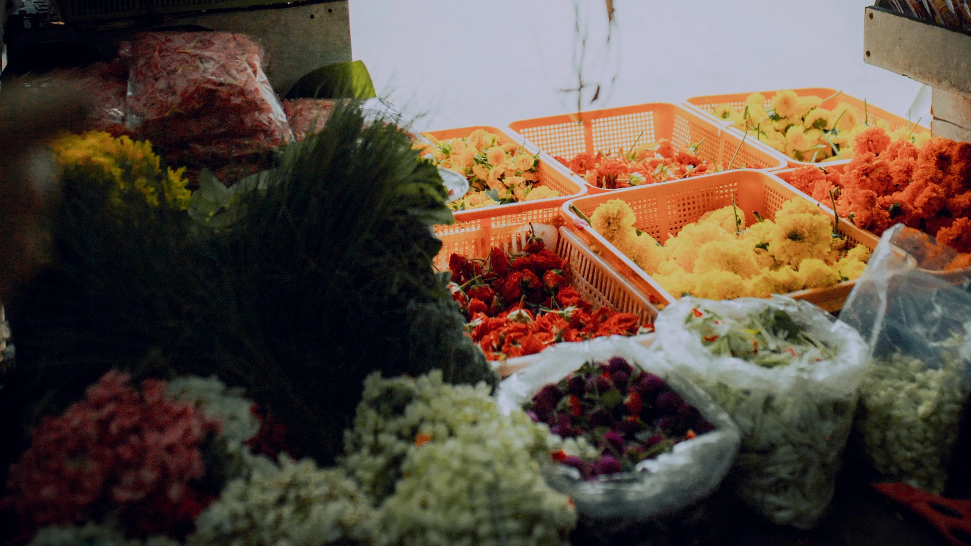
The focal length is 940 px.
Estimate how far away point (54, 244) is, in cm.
113.6
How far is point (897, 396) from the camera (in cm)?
134.6
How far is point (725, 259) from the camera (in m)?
1.602
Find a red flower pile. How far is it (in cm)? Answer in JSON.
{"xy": [115, 461], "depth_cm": 104.4}
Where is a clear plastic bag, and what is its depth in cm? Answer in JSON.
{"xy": [650, 474], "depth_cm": 116.3}
